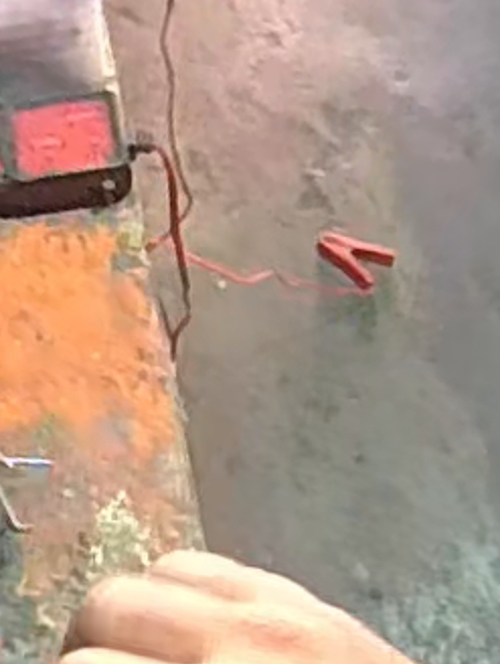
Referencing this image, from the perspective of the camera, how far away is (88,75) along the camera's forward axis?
667 mm

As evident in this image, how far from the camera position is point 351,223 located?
4.092 feet

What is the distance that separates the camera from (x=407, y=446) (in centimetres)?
110.1

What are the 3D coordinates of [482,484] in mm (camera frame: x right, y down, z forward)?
(212, 140, 1088)

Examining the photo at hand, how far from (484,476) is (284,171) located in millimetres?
397

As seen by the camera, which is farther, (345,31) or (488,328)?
(345,31)

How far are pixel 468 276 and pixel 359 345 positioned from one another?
0.434ft

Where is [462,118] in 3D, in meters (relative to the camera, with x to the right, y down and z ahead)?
(0.230, -0.229, 1.341)

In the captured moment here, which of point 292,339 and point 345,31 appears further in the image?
point 345,31

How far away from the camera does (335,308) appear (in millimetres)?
1179

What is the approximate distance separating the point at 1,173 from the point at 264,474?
0.52 meters

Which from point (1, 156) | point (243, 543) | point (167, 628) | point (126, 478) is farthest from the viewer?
point (243, 543)

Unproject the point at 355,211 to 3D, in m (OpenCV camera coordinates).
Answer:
(0.108, -0.123, 1.258)

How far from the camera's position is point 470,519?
3.514ft

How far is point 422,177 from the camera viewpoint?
129.4 centimetres

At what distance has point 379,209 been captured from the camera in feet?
4.14

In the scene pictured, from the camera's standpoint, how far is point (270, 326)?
1.17 meters

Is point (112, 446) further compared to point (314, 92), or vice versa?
point (314, 92)

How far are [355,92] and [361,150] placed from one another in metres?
0.08

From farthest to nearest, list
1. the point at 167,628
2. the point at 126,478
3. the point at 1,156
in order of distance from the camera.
the point at 1,156, the point at 126,478, the point at 167,628

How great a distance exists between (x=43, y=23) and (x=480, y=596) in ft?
2.08

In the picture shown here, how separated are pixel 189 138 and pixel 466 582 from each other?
1.804ft

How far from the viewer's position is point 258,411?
111.4 cm
